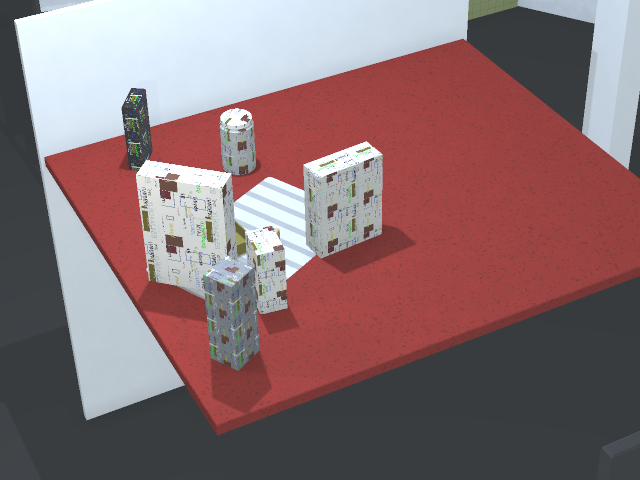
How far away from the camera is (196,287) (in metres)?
2.928

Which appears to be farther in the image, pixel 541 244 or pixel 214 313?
pixel 541 244

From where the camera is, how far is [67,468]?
377.1cm

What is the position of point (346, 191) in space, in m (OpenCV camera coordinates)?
(0.058, -0.107, 2.942)

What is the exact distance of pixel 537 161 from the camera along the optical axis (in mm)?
3302

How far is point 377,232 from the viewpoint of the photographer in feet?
10.064

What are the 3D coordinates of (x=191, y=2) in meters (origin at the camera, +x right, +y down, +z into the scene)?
(-0.319, -0.590, 3.317)

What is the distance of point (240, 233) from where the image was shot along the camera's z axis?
3076 millimetres

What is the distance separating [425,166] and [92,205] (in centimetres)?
81.7

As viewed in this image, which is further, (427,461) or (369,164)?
(427,461)

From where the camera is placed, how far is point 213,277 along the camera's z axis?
8.568 ft

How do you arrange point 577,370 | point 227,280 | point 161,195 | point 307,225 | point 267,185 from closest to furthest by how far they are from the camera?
point 227,280 < point 161,195 < point 307,225 < point 267,185 < point 577,370

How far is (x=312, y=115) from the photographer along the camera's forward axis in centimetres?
349.1

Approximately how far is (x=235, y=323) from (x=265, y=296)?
20.0 centimetres

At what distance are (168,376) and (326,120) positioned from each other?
39.25 inches

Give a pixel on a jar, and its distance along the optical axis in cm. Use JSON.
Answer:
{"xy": [237, 142], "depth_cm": 321.3}

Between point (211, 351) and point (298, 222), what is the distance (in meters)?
0.497

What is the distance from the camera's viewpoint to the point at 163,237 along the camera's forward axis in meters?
2.868
